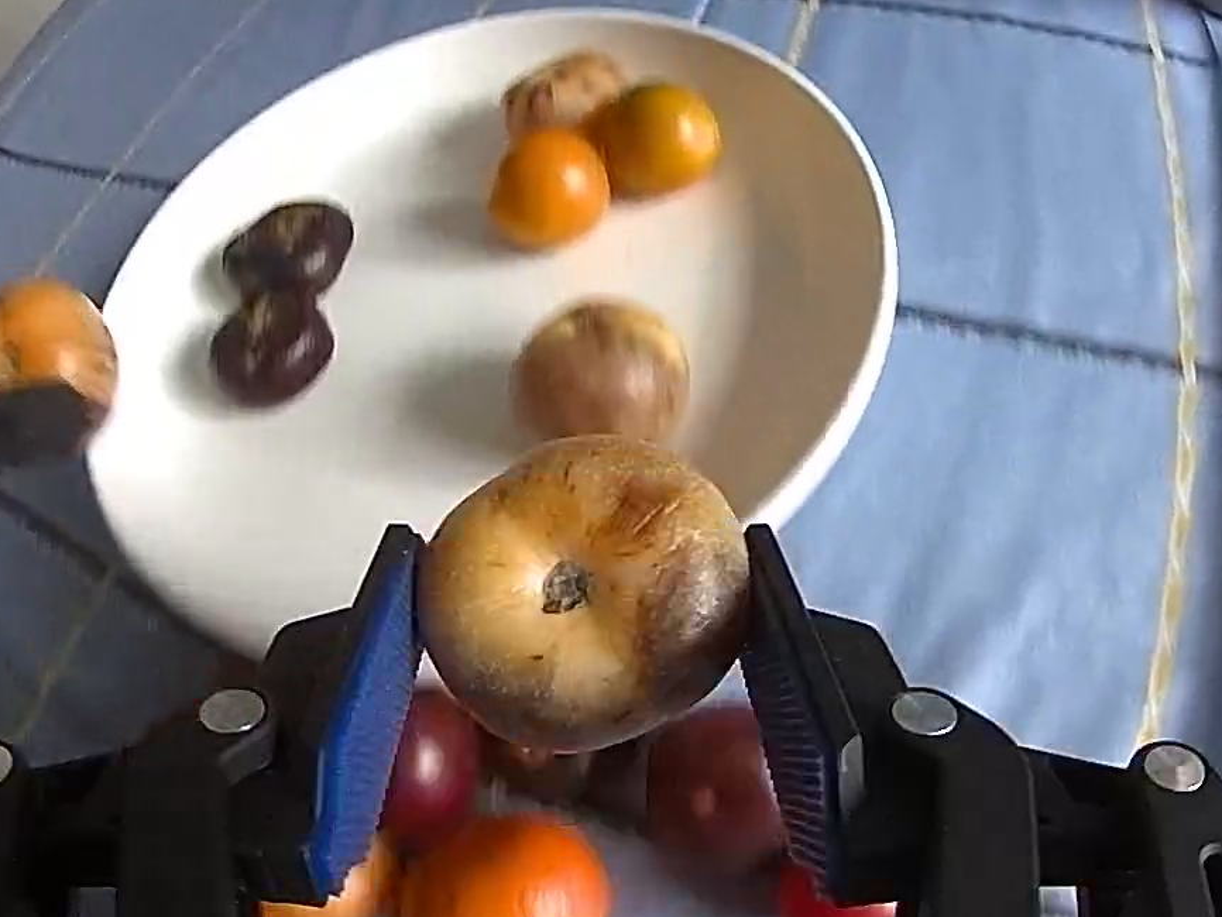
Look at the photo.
**Pick the white plate seen at (251,515) as your reference: is the brown fruit seen at (580,604) to the left or to the right in the frame?**
Right.

**The white plate seen at (251,515) doesn't move, so does the brown fruit seen at (580,604) have to travel farther from the camera or closer to the camera to get to it?**
Farther.

**Is the brown fruit seen at (580,604) narrow enough to fit in the gripper, which opens to 60 mm?**
Yes.

